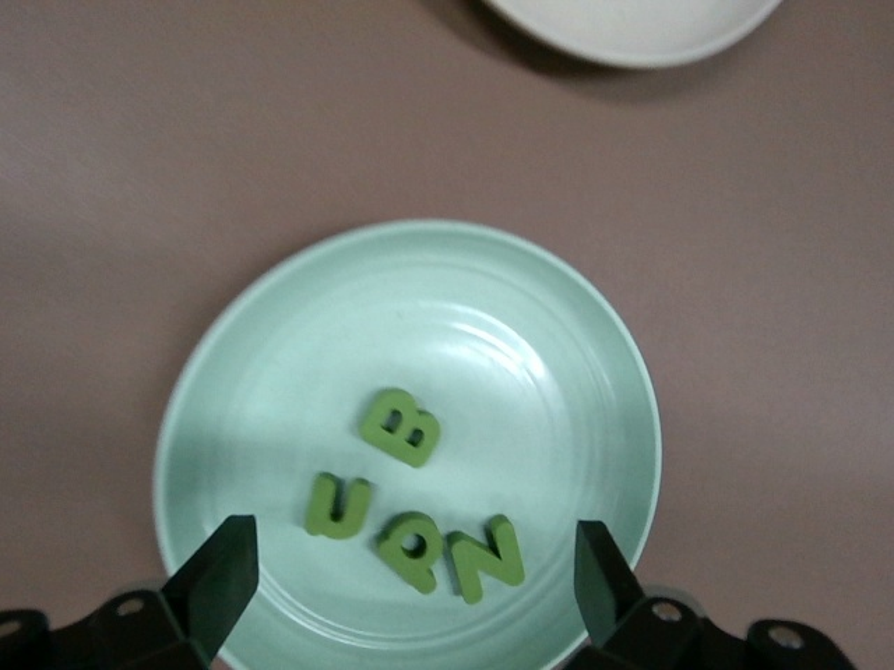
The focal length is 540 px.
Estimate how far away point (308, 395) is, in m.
0.21
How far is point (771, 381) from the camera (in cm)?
27.7
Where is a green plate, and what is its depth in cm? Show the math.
Pixel: (405, 321)
Edges: (159, 445), (658, 445)
Apparent size = 658 - 159 = 499 px
Physical size ≈ 19.4 cm
Distance from the camera = focal length · physical size / apparent size = 540 · 19.4 / 499 = 21.0 cm
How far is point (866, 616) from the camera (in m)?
0.31
